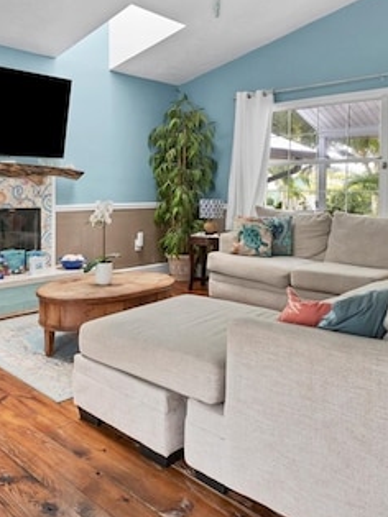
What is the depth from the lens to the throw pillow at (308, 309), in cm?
166.7
